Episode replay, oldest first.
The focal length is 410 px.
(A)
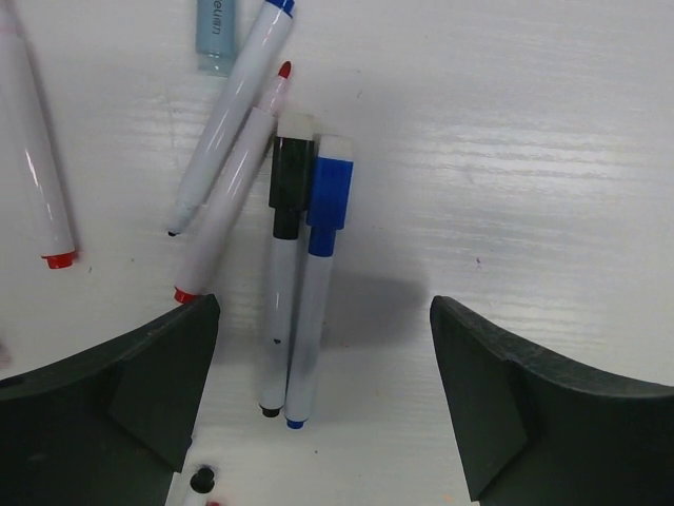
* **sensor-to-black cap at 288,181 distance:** 13.2 cm
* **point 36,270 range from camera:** 14.2 cm
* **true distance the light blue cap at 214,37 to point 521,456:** 13.4 cm
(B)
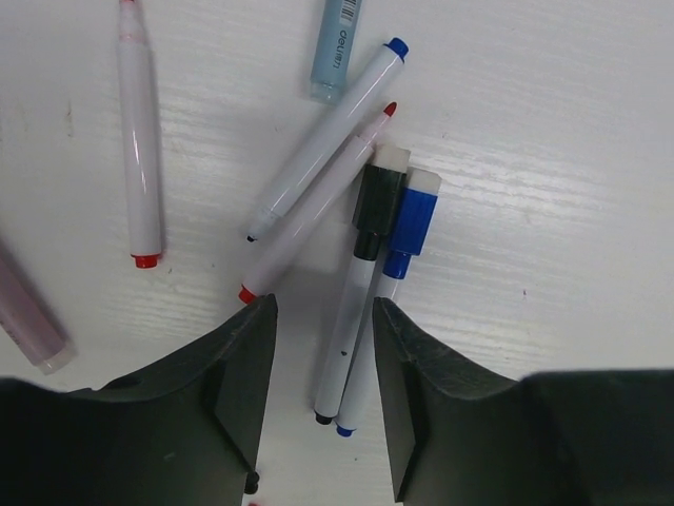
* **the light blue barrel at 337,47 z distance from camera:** 13.0 cm
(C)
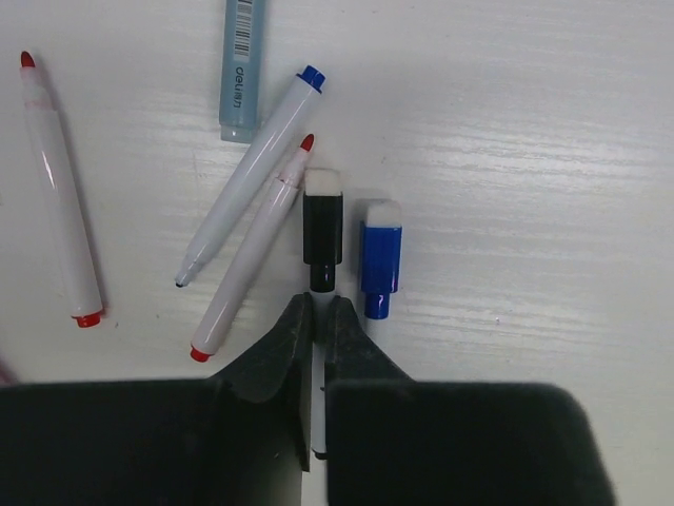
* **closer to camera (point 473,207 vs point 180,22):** point 180,22
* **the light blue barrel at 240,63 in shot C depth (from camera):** 11.9 cm
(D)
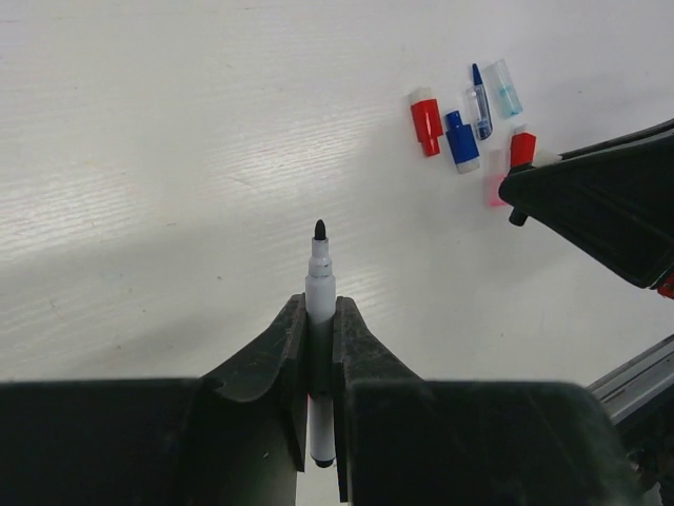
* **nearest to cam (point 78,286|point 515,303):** point 78,286
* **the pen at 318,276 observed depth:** 12.1 cm
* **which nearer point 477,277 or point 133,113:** point 133,113
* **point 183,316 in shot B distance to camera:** 15.3 cm
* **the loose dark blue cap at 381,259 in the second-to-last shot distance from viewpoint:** 13.6 cm
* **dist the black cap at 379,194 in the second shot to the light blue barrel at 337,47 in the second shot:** 4.9 cm
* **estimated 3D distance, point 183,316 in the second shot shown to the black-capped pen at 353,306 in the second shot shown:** 6.3 cm
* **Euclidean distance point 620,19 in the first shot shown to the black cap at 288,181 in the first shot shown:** 12.3 cm
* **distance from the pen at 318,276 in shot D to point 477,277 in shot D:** 19.9 cm
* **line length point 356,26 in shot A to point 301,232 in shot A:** 6.9 cm
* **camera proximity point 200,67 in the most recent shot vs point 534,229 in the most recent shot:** point 200,67 in the most recent shot
